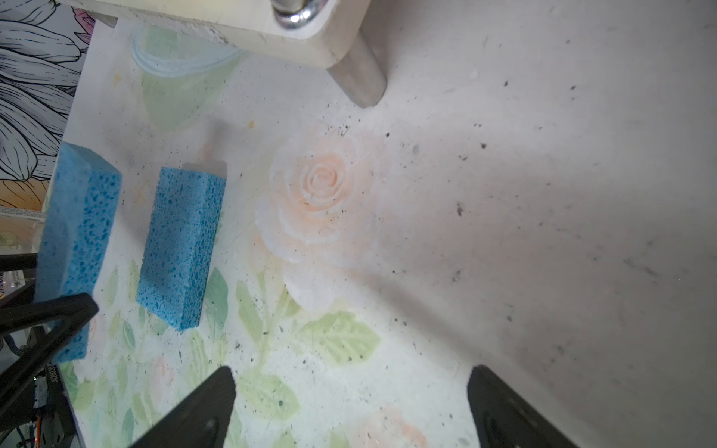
How far does the camera sit from the surface at column 67, row 280? Round it.
Somewhere near 0.15 m.
The surface at column 561, row 159 and the surface at column 311, row 410: which of them is farther from the lens?
The surface at column 311, row 410, by depth.
How far is the surface at column 561, row 159 located from the surface at column 549, row 256? Round it.
Straight line: 0.04 m.
From the camera's point of view, is the surface at column 234, row 165 more than 0.3 m away?
No.
